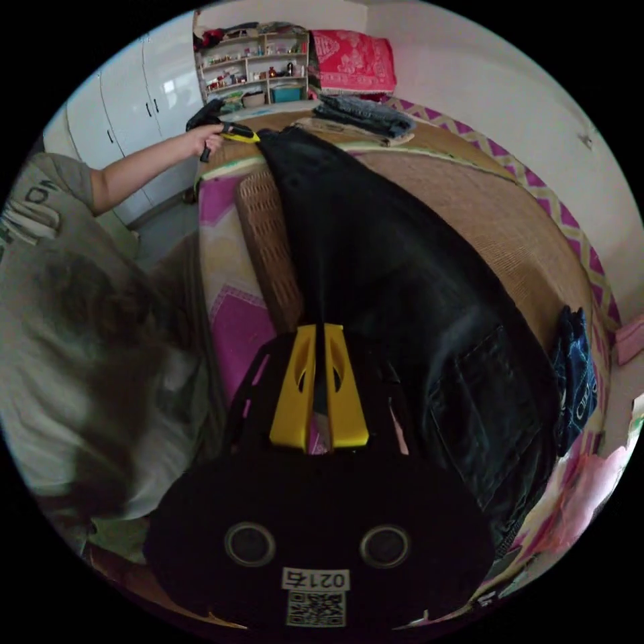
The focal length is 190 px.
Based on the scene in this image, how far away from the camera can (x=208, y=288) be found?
292 mm

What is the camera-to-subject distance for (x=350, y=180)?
0.391 meters

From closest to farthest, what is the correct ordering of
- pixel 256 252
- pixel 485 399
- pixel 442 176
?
pixel 485 399 < pixel 256 252 < pixel 442 176

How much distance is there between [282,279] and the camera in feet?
0.918

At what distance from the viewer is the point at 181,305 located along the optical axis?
470mm

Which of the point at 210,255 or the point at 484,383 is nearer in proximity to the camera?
the point at 484,383

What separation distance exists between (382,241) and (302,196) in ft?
0.658

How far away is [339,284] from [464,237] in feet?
1.208

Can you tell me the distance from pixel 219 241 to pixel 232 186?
0.737 feet

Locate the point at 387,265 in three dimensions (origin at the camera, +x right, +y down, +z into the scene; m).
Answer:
(0.107, -0.099, 0.289)

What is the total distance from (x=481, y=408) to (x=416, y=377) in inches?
4.79

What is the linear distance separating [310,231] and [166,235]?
2457mm

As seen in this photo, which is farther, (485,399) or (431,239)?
(431,239)

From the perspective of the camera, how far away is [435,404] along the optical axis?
0.208m

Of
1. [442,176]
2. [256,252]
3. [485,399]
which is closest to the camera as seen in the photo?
[485,399]

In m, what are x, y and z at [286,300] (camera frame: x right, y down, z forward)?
(-0.051, -0.037, 0.265)

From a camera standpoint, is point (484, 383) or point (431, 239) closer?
point (484, 383)

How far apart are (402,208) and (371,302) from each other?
28.1 cm

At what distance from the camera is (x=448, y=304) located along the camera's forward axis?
0.865 ft

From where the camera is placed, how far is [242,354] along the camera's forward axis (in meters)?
0.251

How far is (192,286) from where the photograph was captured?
49.7cm

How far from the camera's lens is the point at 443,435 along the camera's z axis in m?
0.190

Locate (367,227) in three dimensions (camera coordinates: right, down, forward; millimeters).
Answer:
(86, -185, 322)
